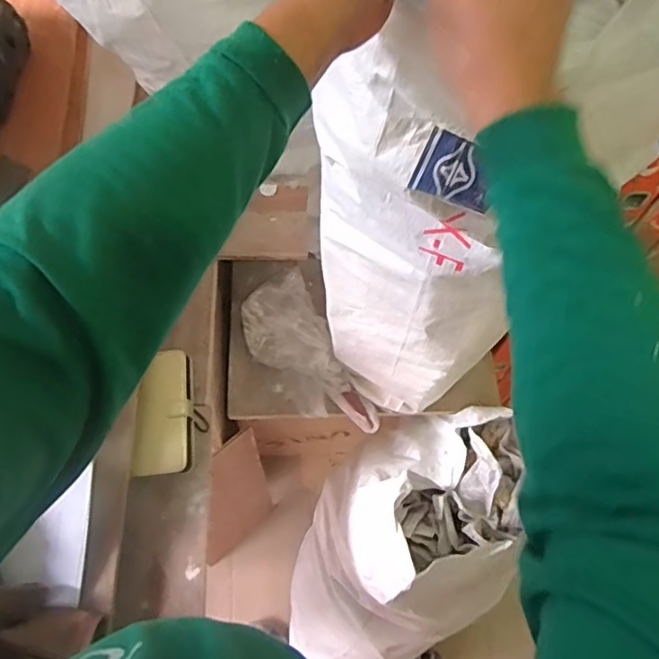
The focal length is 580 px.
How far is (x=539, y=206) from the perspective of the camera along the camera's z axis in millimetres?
317

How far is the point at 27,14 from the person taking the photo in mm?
876

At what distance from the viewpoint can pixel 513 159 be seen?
1.051 ft

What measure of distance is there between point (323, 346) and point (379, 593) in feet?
1.240

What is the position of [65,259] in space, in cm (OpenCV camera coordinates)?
(-12.9, -3.4, 28.4)

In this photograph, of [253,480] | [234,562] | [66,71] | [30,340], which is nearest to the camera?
[30,340]

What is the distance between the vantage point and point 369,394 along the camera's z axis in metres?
1.000

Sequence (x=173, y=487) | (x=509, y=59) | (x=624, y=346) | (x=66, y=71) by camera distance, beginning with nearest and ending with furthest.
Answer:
(x=624, y=346), (x=509, y=59), (x=173, y=487), (x=66, y=71)

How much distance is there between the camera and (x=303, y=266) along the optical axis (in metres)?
1.041

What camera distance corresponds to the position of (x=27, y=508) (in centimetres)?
28.6

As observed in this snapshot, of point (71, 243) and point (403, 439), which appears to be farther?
point (403, 439)

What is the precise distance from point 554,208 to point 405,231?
0.295 meters

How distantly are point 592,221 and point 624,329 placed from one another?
5.8 cm

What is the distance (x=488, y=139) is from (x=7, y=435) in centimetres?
28.5

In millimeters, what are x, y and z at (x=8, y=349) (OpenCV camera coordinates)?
(-144, 9, 260)

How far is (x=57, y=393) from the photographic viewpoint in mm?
277

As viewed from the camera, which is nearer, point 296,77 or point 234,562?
point 296,77

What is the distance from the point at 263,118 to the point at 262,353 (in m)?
0.673

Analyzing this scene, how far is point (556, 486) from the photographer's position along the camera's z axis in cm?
31.7

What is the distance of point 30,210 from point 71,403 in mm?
97

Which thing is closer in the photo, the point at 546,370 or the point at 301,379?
the point at 546,370

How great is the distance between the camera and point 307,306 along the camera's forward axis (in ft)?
3.270

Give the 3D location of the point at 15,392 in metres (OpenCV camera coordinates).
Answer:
(-0.138, 0.028, 0.256)
